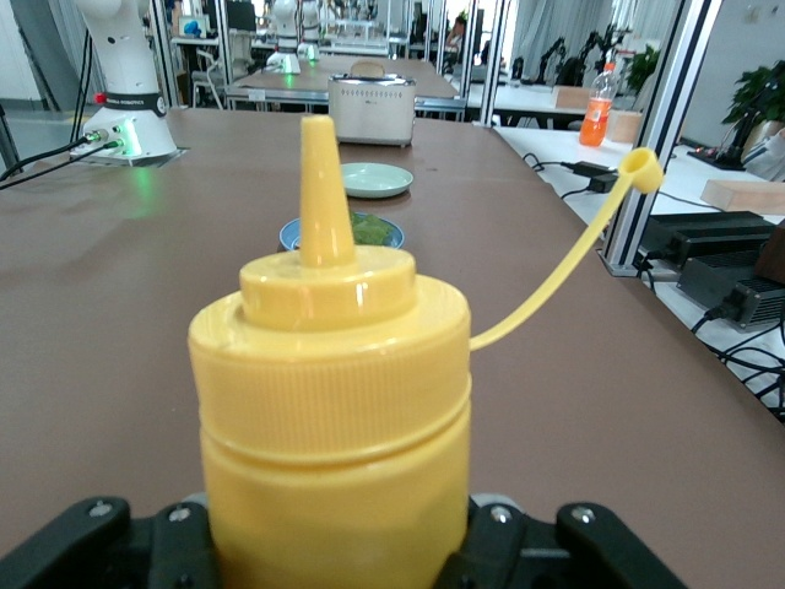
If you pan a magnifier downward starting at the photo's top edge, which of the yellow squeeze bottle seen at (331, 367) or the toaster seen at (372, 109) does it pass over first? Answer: The toaster
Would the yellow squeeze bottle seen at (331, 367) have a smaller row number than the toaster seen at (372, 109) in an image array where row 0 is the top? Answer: No
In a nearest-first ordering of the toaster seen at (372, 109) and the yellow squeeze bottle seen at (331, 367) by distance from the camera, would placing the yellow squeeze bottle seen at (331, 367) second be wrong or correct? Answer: Wrong
